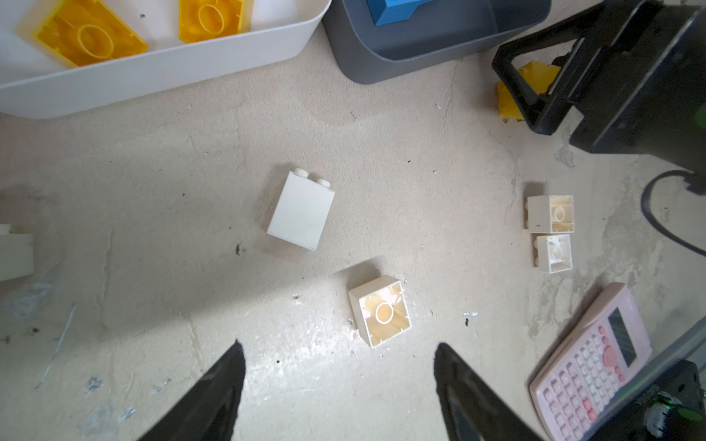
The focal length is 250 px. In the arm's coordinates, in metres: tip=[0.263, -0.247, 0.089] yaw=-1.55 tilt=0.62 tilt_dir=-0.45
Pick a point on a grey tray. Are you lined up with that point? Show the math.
Grey tray: at (449, 29)
Going straight down, the gripper lands at: (301, 303)
Error right in the picture ≈ 0.124 m
Error up in the picture ≈ 0.206 m
Picture right, in the arm's axes = (cos(yaw), sin(yaw)) = (cos(-1.55), sin(-1.55)) = (0.021, -1.000)
Picture up, in the arm's axes = (-sin(yaw), cos(yaw)) = (1.000, 0.021)
Move = error right × picture right + error up × picture up = 0.124 × (0.021, -1.000) + 0.206 × (1.000, 0.021) = (0.209, -0.120) m
Goal = tip + move = (0.263, -0.247) + (0.209, -0.120) = (0.472, -0.367) m
Distance to move = √(0.209² + (-0.120)²) = 0.241 m
Lined up (within 0.02 m)? 0.241 ≥ 0.02, so no
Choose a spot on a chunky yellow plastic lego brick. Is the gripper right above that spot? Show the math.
Chunky yellow plastic lego brick: at (209, 19)
Going straight down, the gripper lands at: (301, 303)
Error right in the picture ≈ -0.057 m
Error up in the picture ≈ 0.155 m
Picture right, in the arm's axes = (cos(yaw), sin(yaw)) = (cos(-1.55), sin(-1.55)) = (0.021, -1.000)
Picture up, in the arm's axes = (-sin(yaw), cos(yaw)) = (1.000, 0.021)
Move = error right × picture right + error up × picture up = -0.057 × (0.021, -1.000) + 0.155 × (1.000, 0.021) = (0.154, 0.060) m
Goal = tip + move = (0.263, -0.247) + (0.154, 0.060) = (0.417, -0.187) m
Distance to move = √(0.154² + 0.060²) = 0.165 m
Lined up (within 0.02 m)? 0.165 ≥ 0.02, so no
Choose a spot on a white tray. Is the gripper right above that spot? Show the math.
White tray: at (96, 85)
Going straight down, the gripper lands at: (301, 303)
Error right in the picture ≈ -0.102 m
Error up in the picture ≈ 0.107 m
Picture right, in the arm's axes = (cos(yaw), sin(yaw)) = (cos(-1.55), sin(-1.55)) = (0.021, -1.000)
Picture up, in the arm's axes = (-sin(yaw), cos(yaw)) = (1.000, 0.021)
Move = error right × picture right + error up × picture up = -0.102 × (0.021, -1.000) + 0.107 × (1.000, 0.021) = (0.105, 0.104) m
Goal = tip + move = (0.263, -0.247) + (0.105, 0.104) = (0.368, -0.143) m
Distance to move = √(0.105² + 0.104²) = 0.148 m
Lined up (within 0.02 m)? 0.148 ≥ 0.02, so no
